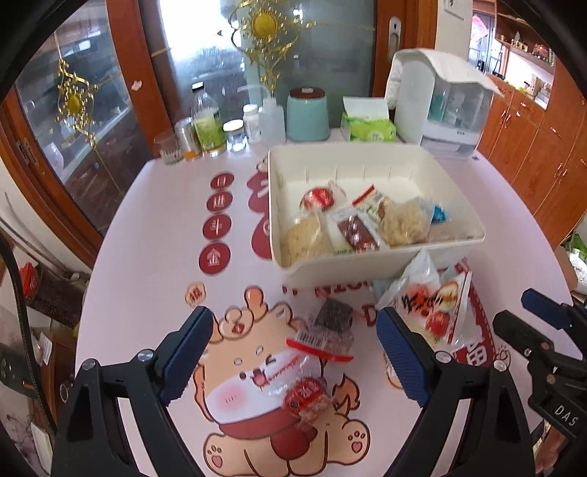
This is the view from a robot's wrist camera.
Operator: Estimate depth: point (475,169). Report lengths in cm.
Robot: I'd say 47.8 centimetres.
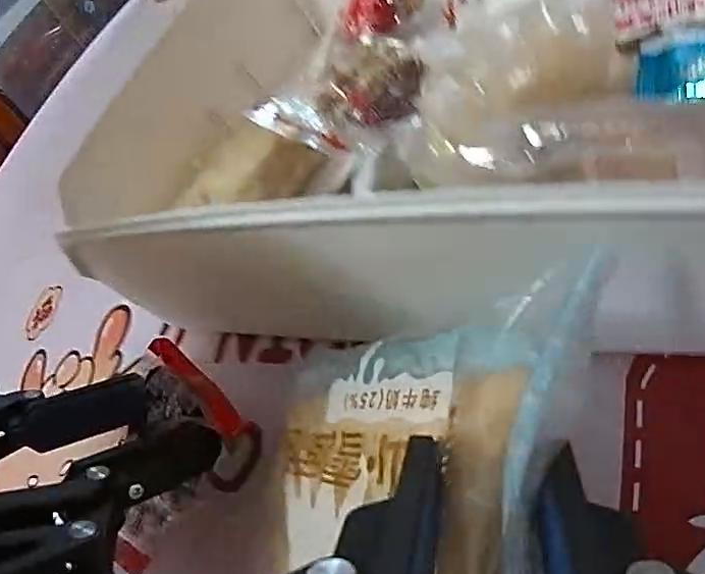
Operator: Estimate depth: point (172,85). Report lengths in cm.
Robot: I'd say 30.0 centimetres.
